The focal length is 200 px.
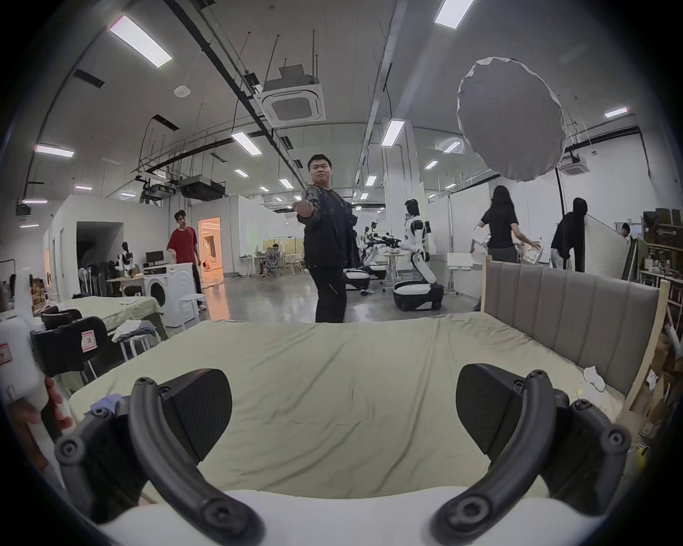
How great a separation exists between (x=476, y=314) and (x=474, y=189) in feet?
7.33

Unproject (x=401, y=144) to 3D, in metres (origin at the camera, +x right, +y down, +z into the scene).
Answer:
(2.052, -4.379, 5.827)

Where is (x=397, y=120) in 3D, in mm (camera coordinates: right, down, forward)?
(1147, -3092, 3246)

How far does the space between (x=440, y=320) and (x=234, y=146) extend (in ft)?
27.50

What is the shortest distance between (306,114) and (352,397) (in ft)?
12.97

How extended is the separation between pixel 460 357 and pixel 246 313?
305.5 centimetres

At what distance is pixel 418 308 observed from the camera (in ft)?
8.95

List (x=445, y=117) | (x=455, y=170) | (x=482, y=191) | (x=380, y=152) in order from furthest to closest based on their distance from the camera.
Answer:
(x=455, y=170) → (x=380, y=152) → (x=445, y=117) → (x=482, y=191)

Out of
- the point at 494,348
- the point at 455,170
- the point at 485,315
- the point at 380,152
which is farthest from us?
the point at 455,170

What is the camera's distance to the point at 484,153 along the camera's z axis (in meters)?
1.05

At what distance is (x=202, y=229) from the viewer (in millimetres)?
7114

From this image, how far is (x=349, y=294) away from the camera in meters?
3.94

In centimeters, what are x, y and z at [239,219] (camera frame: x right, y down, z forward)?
(-389.3, -207.9, 699.9)

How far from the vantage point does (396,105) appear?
15.150 feet

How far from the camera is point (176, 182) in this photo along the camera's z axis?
5.32 metres

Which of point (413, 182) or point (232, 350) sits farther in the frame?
point (413, 182)

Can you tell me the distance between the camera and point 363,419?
45.1 cm

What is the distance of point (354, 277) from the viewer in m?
4.19

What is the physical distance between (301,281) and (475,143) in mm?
5437

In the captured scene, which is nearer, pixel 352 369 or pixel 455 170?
pixel 352 369

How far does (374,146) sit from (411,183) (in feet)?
6.87

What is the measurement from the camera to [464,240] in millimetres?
2896
